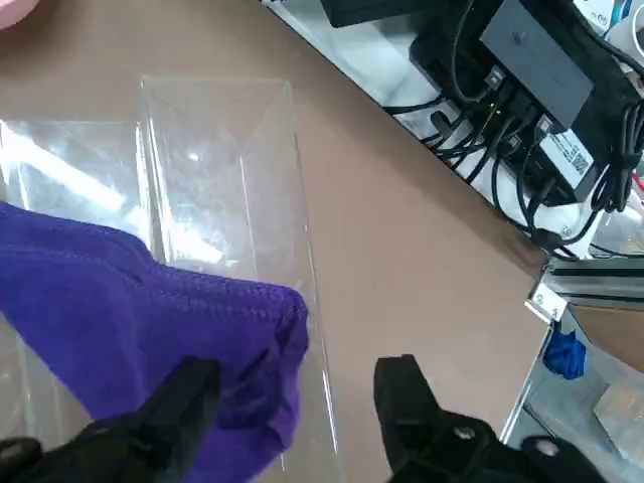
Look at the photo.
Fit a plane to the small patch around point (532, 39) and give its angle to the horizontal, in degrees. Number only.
2

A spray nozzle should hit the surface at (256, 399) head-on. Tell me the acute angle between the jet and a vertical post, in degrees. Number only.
26

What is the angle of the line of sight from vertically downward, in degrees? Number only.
20

